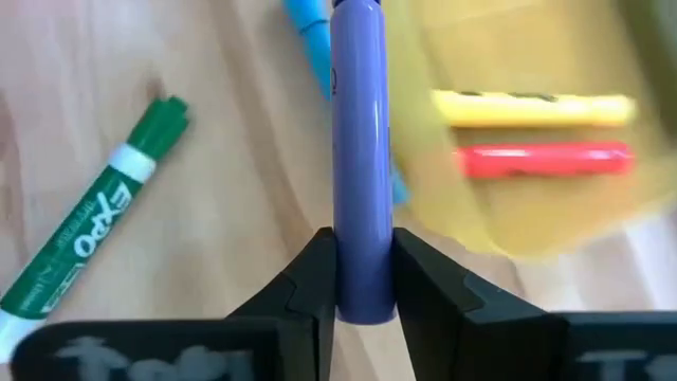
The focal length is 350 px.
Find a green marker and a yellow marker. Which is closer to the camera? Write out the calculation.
Green marker: at (32, 297), depth ≈ 13.0 cm
Yellow marker: at (471, 109), depth ≈ 16.8 cm
Depths: 13.0 < 16.8
Closer: green marker
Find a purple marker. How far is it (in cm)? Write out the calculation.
Position in the image: (363, 195)
Edges: (333, 162), (388, 161)
Span in pixels = √((388 - 333)² + (162 - 161)²) = 55 px
True span ≈ 1.6 cm
Distance from the camera = focal length · true span / span in pixels = 350 · 1.6 / 55 = 10.2 cm
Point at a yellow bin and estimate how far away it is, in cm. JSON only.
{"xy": [501, 46], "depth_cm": 19.6}
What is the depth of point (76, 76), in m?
0.156
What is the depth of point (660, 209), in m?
0.201
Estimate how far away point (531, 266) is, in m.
0.183
